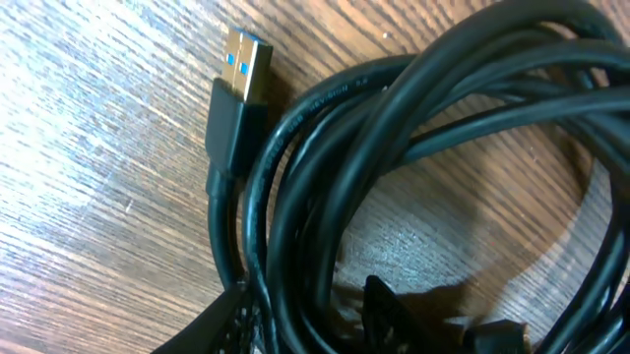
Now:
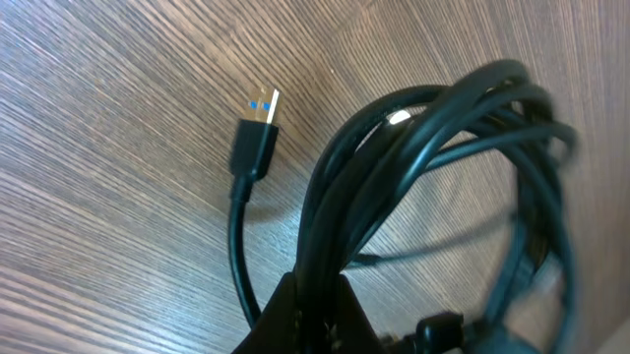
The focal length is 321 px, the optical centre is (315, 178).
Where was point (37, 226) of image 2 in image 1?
[26, 282]
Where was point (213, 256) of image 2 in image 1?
hidden
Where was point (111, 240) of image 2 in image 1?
[133, 299]
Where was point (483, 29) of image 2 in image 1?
out of view
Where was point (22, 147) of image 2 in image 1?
out of view
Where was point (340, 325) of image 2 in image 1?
on the gripper
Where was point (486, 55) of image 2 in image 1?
out of view
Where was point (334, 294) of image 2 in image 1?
on the gripper
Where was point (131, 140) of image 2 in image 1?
[132, 138]
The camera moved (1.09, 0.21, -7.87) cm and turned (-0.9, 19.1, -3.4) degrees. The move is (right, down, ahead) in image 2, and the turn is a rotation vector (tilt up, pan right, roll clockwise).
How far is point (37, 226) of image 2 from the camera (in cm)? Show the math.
Same point in image 1: (26, 282)
Lens distortion: small
Corrected for the turn = (26, 282) rotated by (0.9, -19.1, 3.4) degrees = (-274, 300)
Disparity in x = -274 - 37 = -311 px
Pixels from centre = -274 - 315 = -589 px
Depth = (focal length * move right - pixels from centre * move ahead) / disparity = (321 * 1.09 - (-589) * (-7.87)) / (-311) = (349.89 - 4635.43) / (-311) = -4285.54 / (-311) = 13.8 cm
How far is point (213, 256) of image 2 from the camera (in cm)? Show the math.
Same point in image 1: hidden, so can't triangulate
Depth by eye ~ 18.1 cm
